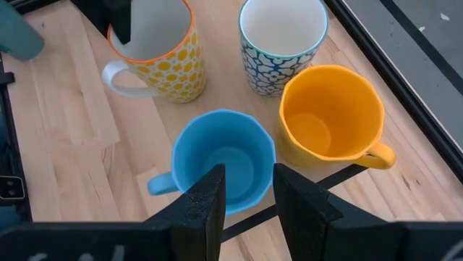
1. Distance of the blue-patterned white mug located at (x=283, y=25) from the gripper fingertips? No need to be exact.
17 cm.
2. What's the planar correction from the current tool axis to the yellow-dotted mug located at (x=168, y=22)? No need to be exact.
8 cm to the left and 8 cm up.
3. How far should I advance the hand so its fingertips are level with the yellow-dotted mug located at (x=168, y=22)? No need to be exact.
19 cm.
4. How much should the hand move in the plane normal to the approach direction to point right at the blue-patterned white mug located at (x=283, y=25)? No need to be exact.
4 cm to the right and 7 cm up.
